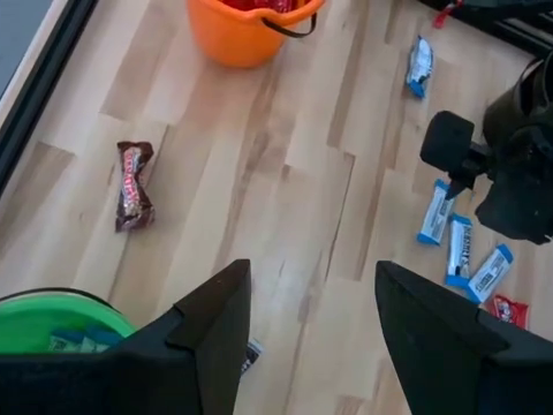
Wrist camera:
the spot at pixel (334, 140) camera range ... 0.48 meters
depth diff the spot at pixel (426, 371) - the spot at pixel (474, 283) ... -0.40 meters
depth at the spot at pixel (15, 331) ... 0.29 meters
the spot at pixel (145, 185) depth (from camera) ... 0.42 meters
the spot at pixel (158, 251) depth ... 0.41 meters
